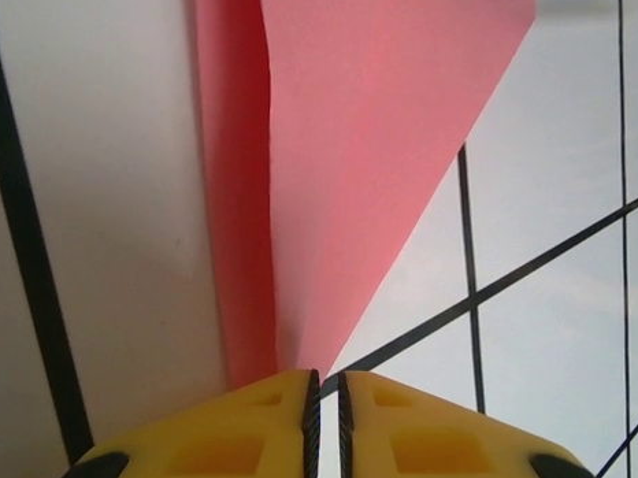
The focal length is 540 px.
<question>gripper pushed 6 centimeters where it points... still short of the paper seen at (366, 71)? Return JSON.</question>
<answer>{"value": false}</answer>
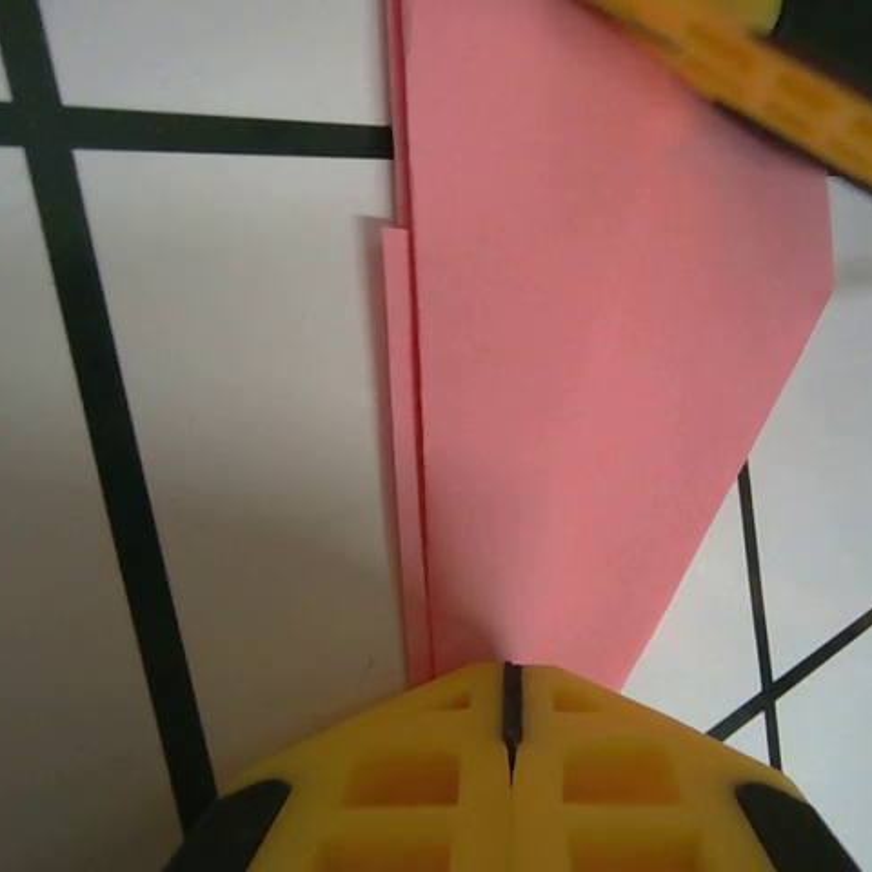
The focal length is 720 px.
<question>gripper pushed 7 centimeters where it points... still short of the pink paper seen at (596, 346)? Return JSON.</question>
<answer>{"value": false}</answer>
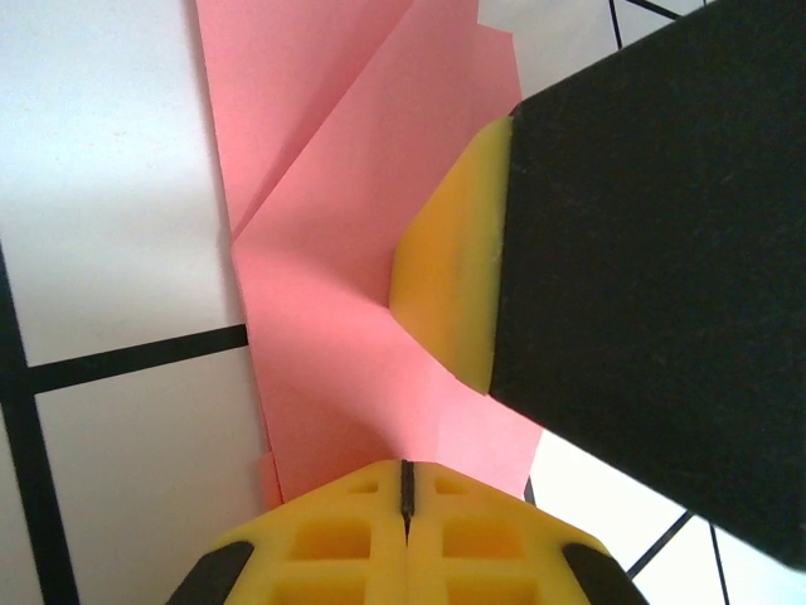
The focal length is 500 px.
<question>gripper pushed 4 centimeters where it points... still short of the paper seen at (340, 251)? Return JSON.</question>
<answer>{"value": false}</answer>
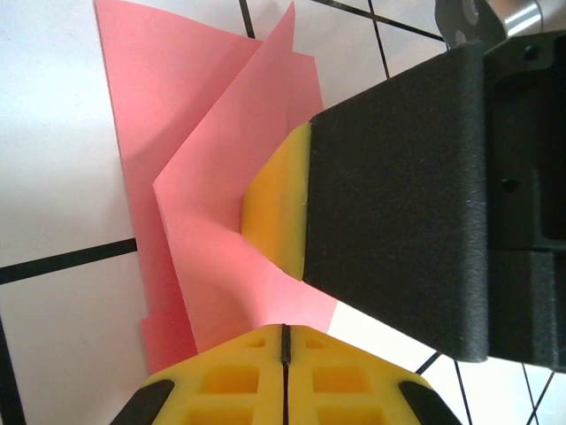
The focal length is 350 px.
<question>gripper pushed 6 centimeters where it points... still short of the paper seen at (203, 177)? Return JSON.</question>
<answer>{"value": false}</answer>
